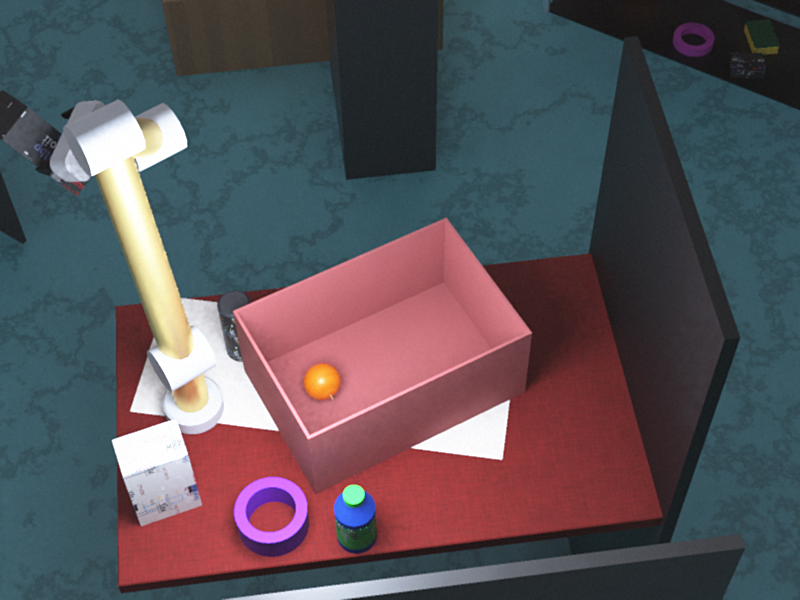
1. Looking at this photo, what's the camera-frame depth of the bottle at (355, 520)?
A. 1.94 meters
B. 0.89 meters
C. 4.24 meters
A
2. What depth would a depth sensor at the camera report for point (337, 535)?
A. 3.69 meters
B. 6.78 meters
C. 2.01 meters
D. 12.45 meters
C
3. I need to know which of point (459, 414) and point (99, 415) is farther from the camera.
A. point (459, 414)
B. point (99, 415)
B
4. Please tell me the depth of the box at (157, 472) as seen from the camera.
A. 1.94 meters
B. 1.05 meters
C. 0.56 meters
A
